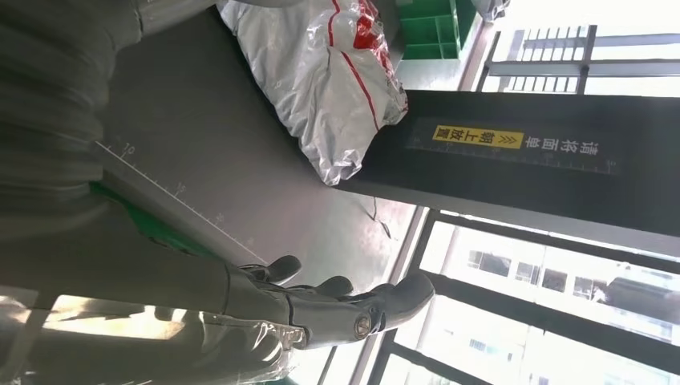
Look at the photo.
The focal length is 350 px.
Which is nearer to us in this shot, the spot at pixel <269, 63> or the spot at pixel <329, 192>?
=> The spot at pixel <269, 63>.
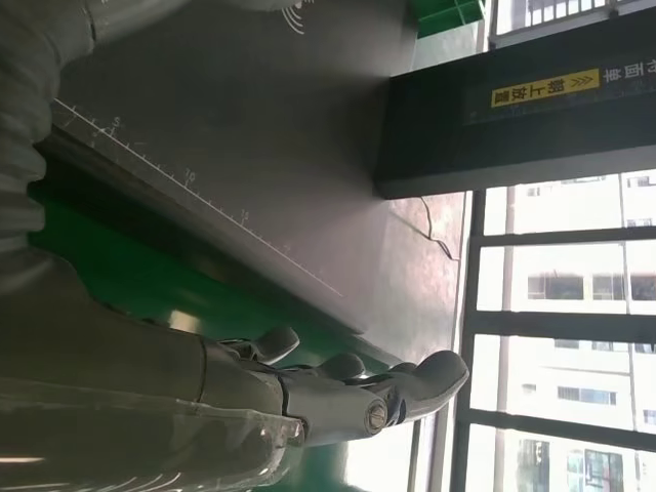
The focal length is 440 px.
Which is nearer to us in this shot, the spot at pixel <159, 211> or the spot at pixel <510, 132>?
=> The spot at pixel <159, 211>.
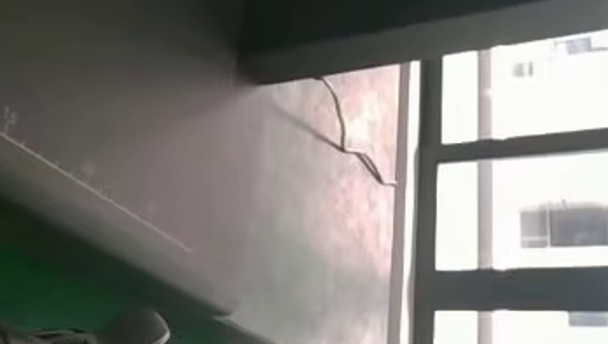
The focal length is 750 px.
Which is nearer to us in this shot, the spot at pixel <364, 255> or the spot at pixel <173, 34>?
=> The spot at pixel <173, 34>.
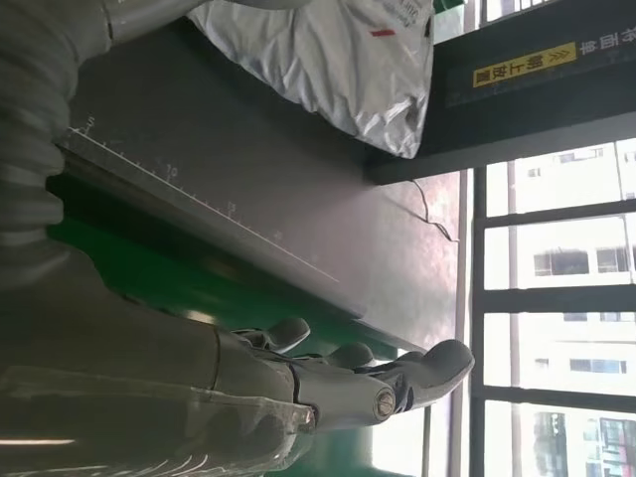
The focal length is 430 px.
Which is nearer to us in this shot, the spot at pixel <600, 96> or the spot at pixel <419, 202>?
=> The spot at pixel <600, 96>.
